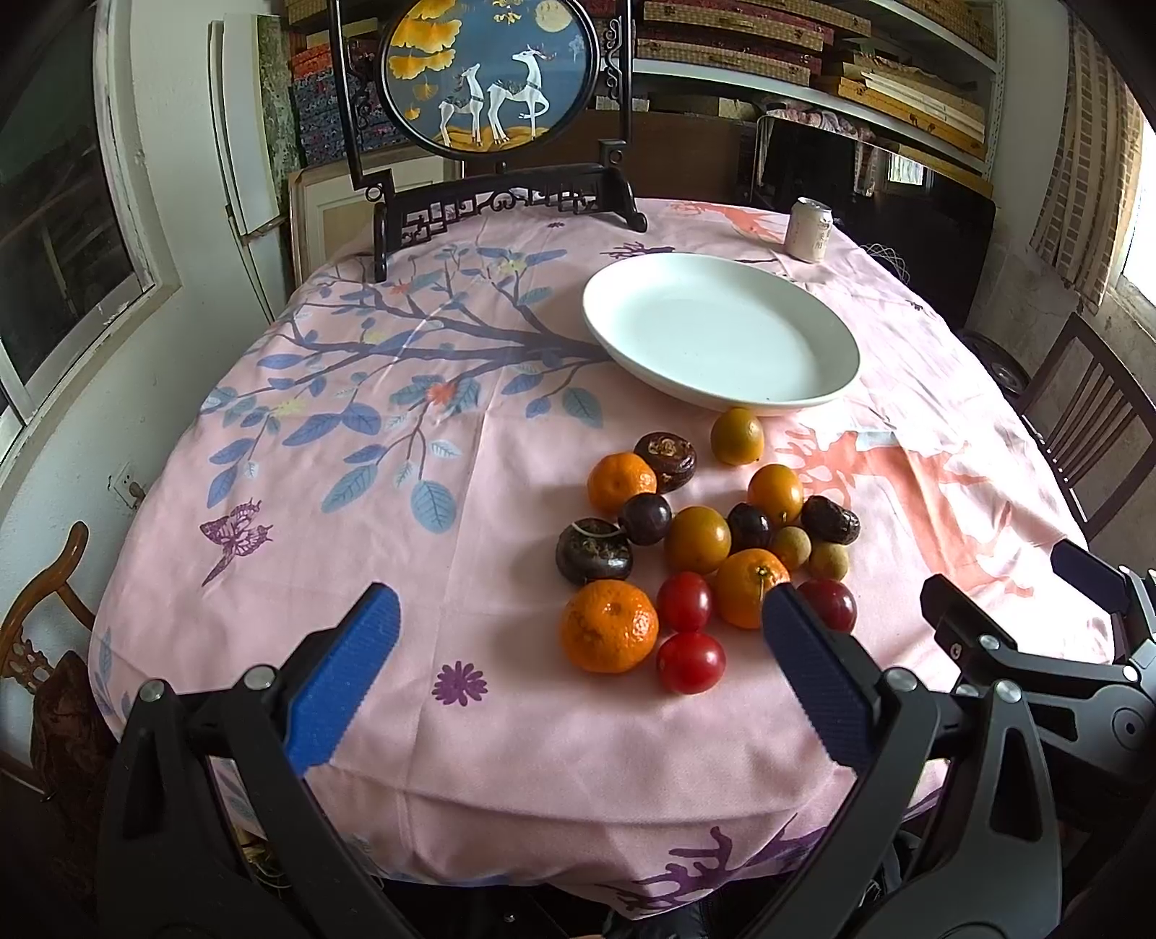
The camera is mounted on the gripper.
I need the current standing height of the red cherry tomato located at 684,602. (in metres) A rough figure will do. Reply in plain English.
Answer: Its top is 0.02 meters up.
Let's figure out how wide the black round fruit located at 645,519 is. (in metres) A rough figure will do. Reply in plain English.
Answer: Close to 0.03 meters.
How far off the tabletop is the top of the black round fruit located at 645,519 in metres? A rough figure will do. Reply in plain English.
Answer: Its top is 0.04 meters up.
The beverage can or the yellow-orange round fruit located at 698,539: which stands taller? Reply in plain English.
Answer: It's the beverage can.
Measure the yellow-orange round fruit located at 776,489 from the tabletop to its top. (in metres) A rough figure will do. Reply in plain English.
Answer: I'd say 0.03 meters.
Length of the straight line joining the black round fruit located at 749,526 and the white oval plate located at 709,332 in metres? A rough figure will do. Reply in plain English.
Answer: That's roughly 0.22 meters.
